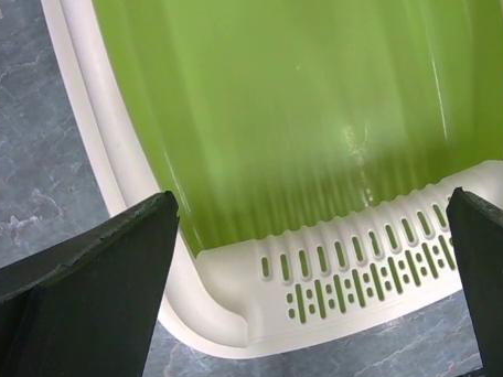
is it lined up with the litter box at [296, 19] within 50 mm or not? No.
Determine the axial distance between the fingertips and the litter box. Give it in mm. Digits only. 230
